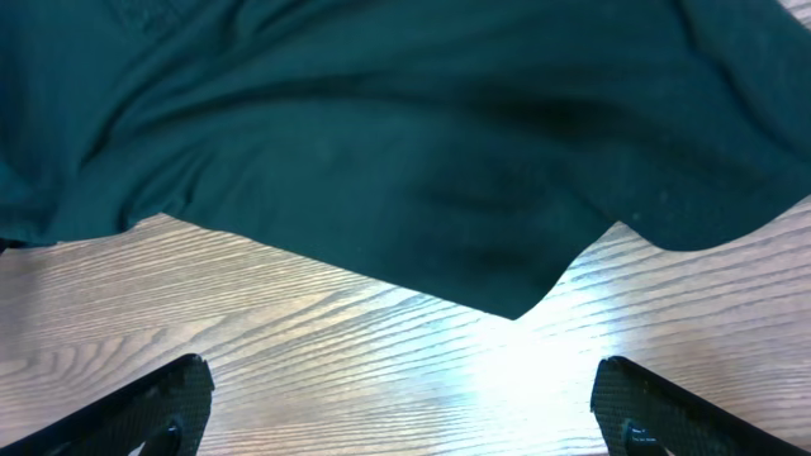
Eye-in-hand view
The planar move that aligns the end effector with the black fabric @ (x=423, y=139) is 12mm right and 14mm up.
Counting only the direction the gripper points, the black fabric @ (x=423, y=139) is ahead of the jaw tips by 183mm.
